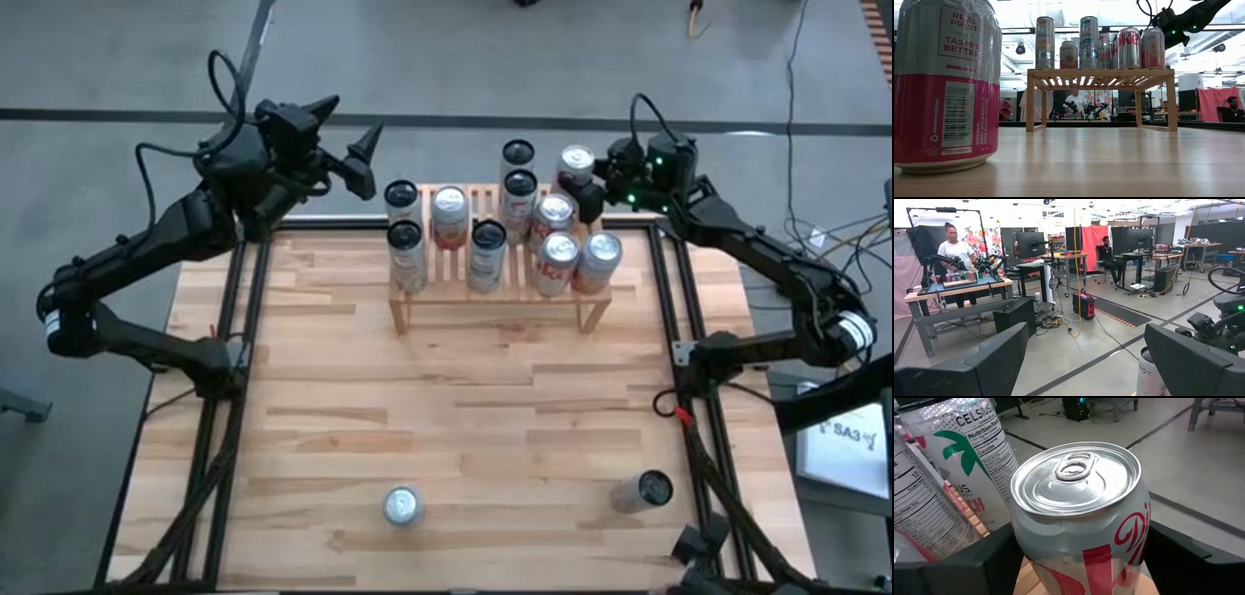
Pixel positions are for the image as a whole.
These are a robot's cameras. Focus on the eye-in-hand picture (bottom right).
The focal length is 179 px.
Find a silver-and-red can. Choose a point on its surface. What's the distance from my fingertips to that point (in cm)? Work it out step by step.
Where the fingertips would meet: pixel (1085, 525), depth ≈ 10.9 cm
Silver-and-red can: pixel (1083, 524), depth ≈ 6.3 cm
Forward = object depth − fingertip depth = 6.3 − 10.9 = -4.6 cm
Right of the fingertips ≈ -0.5 cm
Down from the fingertips ≈ -0.8 cm
Total distance = √(forward² + right² + down²) = √((-4.6)² + (-0.5)² + (-0.8)²) = 4.7 cm
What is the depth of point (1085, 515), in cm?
6.2
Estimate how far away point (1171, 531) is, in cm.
8.2
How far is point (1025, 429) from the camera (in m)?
3.52
